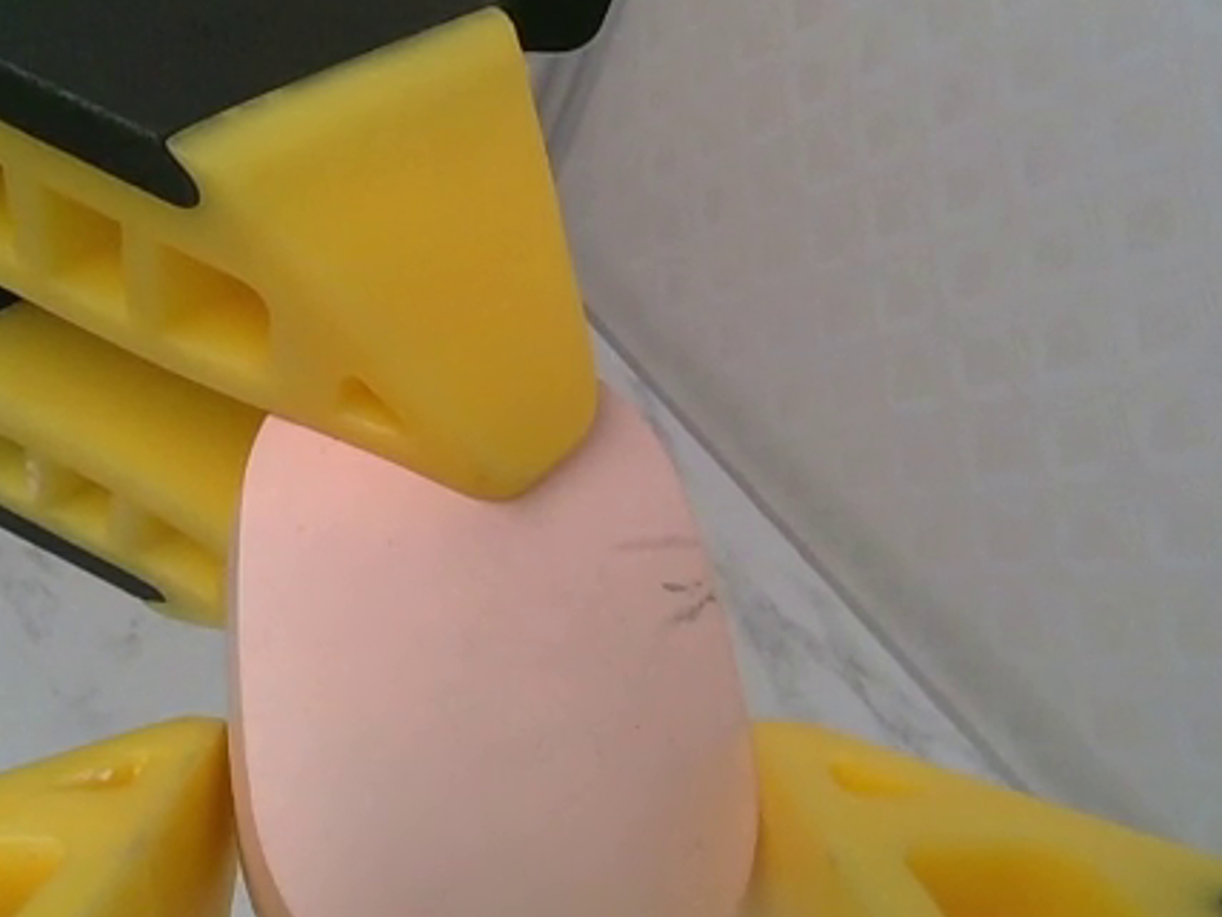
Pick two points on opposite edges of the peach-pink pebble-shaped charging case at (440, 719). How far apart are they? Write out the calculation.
Actual size ≈ 4.0 cm
Opposite edges: (232, 736), (741, 696)
Apparent size = √((741 − 232)² + (736 − 696)²) = 511 px
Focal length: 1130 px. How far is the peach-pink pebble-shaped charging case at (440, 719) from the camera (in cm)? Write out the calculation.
Distance from the camera = focal length × actual size / apparent size = 1130 × 4.0 / 511 = 8.8 cm
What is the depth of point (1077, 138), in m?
0.56
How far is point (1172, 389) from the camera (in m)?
0.53
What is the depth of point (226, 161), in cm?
8.0
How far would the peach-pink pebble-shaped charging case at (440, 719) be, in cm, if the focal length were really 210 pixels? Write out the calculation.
Distance from the camera = focal length × actual size / apparent size = 210 × 4.0 / 511 = 1.6 cm
